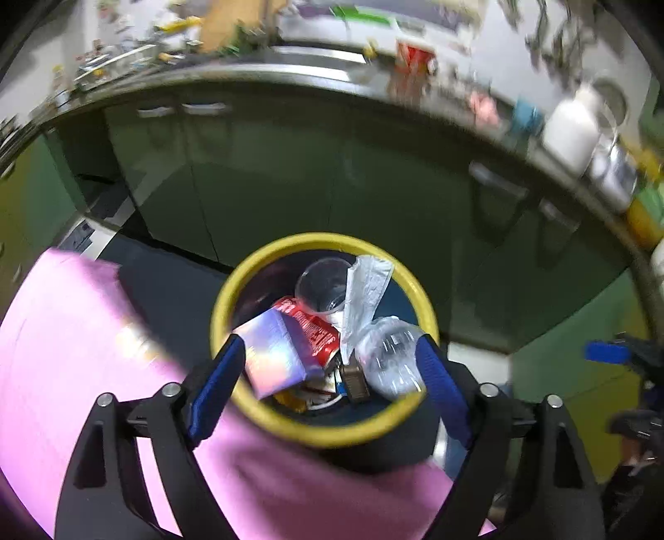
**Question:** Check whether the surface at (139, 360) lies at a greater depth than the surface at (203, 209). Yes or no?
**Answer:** no

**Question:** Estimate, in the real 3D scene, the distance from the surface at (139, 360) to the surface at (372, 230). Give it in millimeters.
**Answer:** ~537 millimetres

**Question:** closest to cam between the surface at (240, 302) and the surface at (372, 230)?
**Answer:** I'd say the surface at (240, 302).

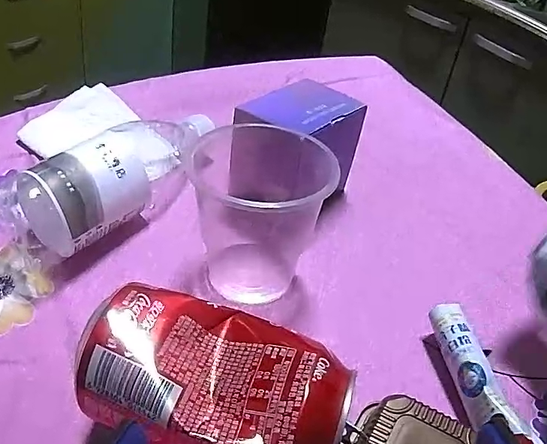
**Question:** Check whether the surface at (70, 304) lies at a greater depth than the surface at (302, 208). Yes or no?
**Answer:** yes

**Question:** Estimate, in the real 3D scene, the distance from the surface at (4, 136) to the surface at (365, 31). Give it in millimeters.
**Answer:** ~930 millimetres

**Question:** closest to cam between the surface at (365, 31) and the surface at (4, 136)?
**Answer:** I'd say the surface at (4, 136).

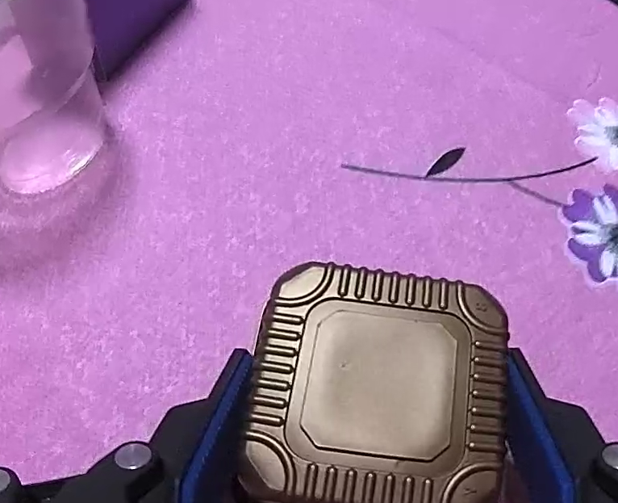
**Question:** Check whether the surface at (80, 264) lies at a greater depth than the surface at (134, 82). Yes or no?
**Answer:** no

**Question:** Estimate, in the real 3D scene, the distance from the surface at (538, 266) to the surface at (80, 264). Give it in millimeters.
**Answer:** ~147 millimetres

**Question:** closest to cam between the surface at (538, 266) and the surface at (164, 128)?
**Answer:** I'd say the surface at (538, 266).

